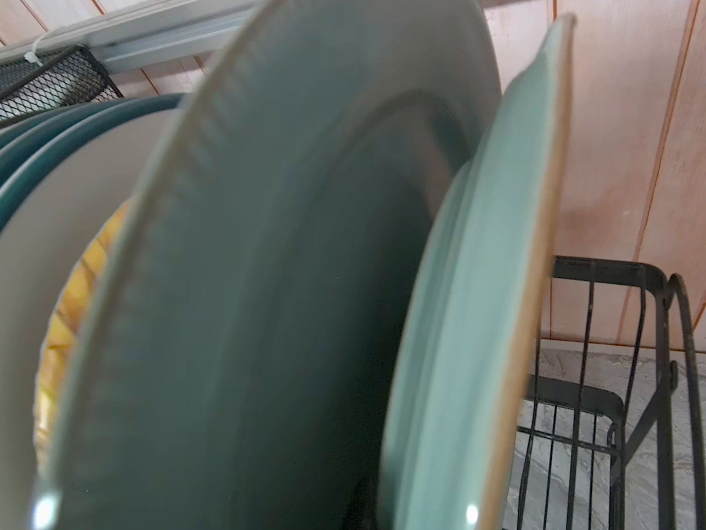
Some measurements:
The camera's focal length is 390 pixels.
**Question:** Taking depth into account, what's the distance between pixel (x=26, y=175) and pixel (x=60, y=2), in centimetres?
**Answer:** Roughly 33.4 centimetres in a straight line.

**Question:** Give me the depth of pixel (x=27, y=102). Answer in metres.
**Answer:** Close to 0.293 metres.

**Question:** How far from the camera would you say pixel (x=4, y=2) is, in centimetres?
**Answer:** The camera is 38.4 centimetres from pixel (x=4, y=2).

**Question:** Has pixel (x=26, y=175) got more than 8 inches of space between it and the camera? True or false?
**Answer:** False

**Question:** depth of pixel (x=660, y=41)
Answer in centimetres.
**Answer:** It's roughly 21.6 centimetres from the lens.

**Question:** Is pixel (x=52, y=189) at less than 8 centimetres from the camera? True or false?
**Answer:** False

